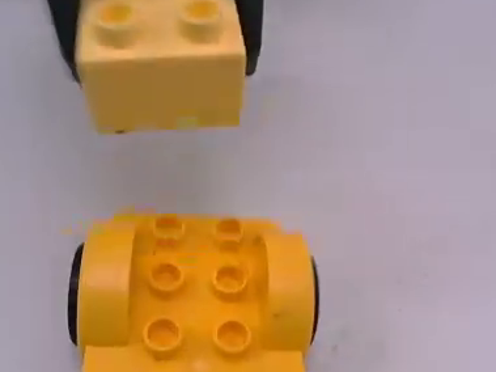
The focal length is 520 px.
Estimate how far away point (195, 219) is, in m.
0.144
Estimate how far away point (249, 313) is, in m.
0.128
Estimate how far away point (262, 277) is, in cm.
13.2
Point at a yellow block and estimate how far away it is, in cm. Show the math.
Position in the image: (159, 34)
Edge pixels: (77, 49), (241, 38)
Size in pixels = sqrt((241 - 77)^2 + (49 - 38)^2) = 164 px
Physical size ≈ 3.2 cm
Depth = focal length * physical size / size in pixels = 520 * 3.2 / 164 = 10.1 cm
